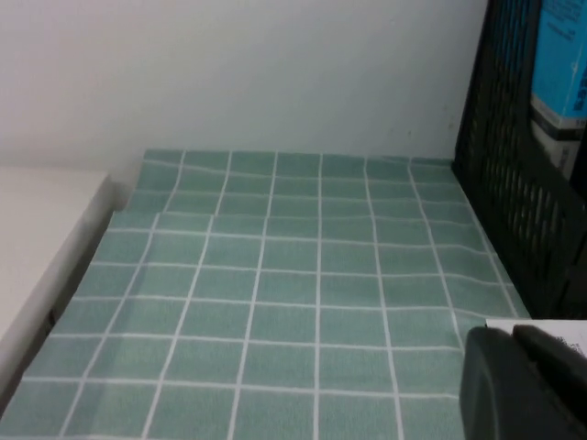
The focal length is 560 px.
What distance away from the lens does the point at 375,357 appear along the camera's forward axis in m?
0.384

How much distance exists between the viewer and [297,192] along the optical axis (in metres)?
0.585

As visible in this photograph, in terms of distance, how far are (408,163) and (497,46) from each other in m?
0.164

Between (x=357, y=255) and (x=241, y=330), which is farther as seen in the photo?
(x=357, y=255)

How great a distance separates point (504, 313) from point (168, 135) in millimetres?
405

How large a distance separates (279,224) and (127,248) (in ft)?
0.454

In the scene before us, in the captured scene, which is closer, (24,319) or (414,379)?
(414,379)

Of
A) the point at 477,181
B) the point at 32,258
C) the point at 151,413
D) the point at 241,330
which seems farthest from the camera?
the point at 477,181

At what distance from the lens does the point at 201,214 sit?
1.793ft

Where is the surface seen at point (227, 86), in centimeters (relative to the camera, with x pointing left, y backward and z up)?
(7.3, -60.2, 15.0)

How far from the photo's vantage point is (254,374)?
1.216 ft

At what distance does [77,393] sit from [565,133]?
379 mm

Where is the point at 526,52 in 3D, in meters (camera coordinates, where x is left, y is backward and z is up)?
(-0.187, -0.456, 0.140)

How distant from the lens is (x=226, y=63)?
589 mm

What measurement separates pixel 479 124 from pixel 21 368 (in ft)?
1.521

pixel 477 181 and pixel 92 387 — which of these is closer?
pixel 92 387

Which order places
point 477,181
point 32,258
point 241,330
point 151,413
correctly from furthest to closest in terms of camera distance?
point 477,181 → point 32,258 → point 241,330 → point 151,413

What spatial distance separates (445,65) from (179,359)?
408mm

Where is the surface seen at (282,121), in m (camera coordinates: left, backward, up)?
(0.014, -0.624, 0.117)

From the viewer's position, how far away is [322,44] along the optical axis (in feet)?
1.890

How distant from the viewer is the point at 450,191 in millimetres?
594

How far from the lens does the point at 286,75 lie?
0.595 metres

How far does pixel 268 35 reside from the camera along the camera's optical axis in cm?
57.2
